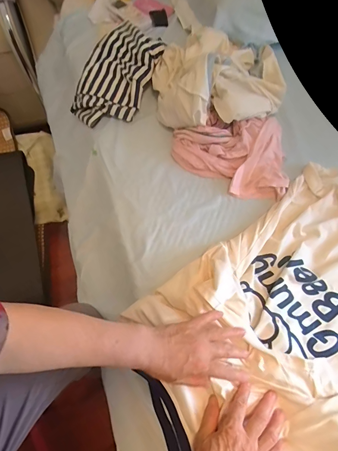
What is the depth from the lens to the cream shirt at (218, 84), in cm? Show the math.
Edges: (151, 80), (284, 81)
True size parallel to the image plane ≈ 27.9 cm
Apparent size = √((284 - 151)² + (81 - 80)²) = 133 px
Focal length ≈ 300 px
Distance from the camera = focal length × true size / apparent size = 300 × 27.9 / 133 = 62.9 cm
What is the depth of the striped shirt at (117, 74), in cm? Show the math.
Edges: (136, 26), (92, 128)
True size parallel to the image plane ≈ 25.3 cm
Apparent size = √((136 - 92)² + (128 - 26)²) = 111 px
Distance from the camera = focal length × true size / apparent size = 300 × 25.3 / 111 = 68.4 cm
